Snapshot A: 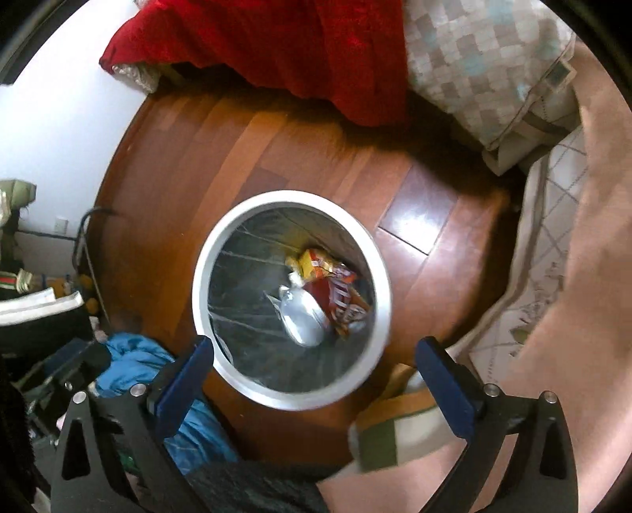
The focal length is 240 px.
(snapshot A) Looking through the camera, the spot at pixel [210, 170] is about 26in away.
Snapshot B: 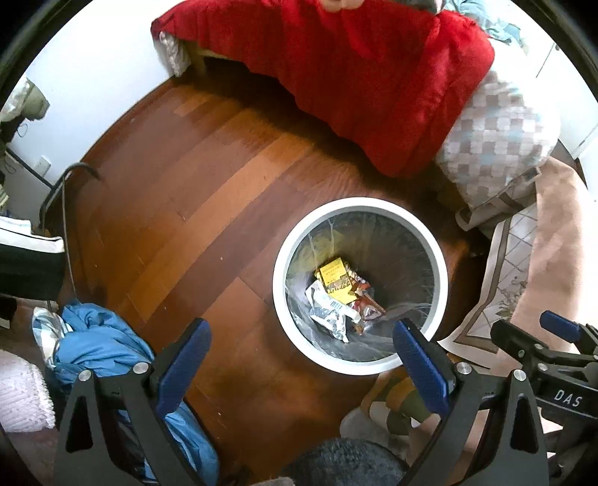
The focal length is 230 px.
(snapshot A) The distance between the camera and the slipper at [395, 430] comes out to 9in.
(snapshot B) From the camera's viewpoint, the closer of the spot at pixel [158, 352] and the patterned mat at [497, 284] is the patterned mat at [497, 284].
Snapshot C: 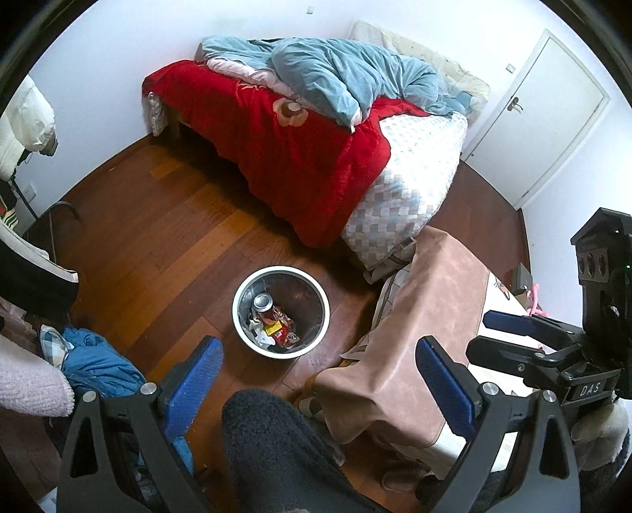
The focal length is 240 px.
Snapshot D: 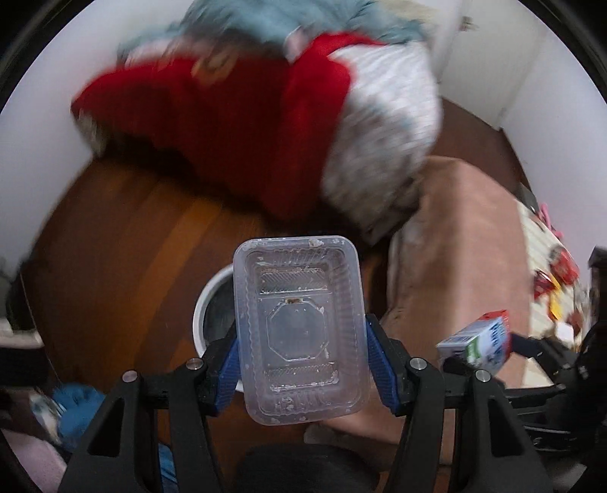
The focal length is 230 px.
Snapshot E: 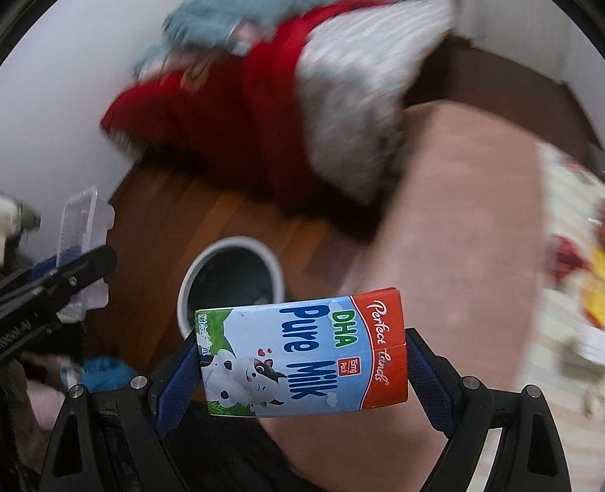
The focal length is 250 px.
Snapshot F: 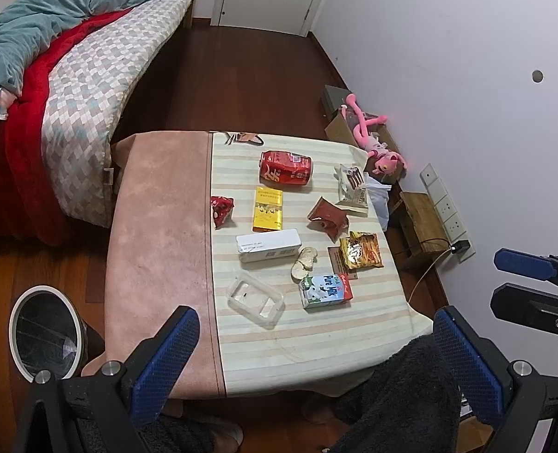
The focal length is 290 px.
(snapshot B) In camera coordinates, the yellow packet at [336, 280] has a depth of 19in.
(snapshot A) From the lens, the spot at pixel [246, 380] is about 11in away.
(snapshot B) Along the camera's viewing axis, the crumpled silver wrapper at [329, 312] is 18in out.
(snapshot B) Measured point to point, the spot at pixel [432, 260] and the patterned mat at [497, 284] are 9in apart.
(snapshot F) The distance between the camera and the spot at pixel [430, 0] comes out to 36in.
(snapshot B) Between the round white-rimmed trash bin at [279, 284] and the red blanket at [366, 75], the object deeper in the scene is the red blanket.
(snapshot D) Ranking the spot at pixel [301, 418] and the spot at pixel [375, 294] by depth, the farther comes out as the spot at pixel [375, 294].
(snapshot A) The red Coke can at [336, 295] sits 16in from the camera.
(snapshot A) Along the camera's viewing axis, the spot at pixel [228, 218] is 11in out.
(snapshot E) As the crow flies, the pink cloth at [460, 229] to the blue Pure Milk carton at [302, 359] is 9in.
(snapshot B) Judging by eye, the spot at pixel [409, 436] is 10in from the camera.
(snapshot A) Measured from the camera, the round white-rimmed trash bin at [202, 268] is 12in away.
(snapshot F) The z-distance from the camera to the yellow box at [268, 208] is 22in.
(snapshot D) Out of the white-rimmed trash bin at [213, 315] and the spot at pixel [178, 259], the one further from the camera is the spot at pixel [178, 259].
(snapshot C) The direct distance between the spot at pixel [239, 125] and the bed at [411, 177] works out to 26in.
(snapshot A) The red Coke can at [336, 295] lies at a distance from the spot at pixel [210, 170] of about 22in.
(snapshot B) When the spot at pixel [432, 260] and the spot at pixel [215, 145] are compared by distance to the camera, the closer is the spot at pixel [432, 260].
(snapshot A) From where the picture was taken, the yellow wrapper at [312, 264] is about 17in away.
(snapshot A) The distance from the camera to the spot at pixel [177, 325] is 26in.
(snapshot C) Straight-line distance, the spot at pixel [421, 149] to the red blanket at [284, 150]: 21in.
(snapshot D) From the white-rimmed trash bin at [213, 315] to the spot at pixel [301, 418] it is 16in.
